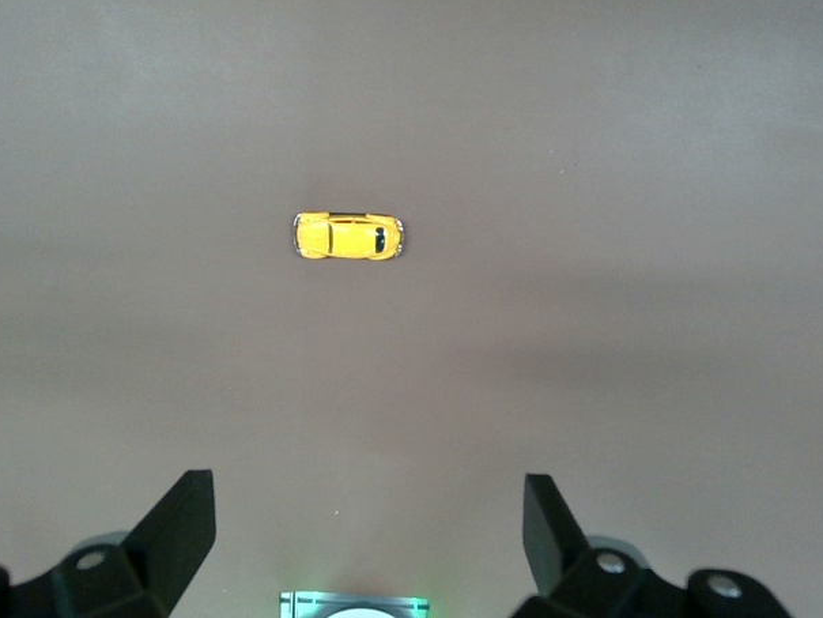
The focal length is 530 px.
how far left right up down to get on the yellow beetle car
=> Move 0.048 meters left and 0.074 meters up to align with the yellow beetle car.
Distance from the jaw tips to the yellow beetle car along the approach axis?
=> Something like 0.369 meters.
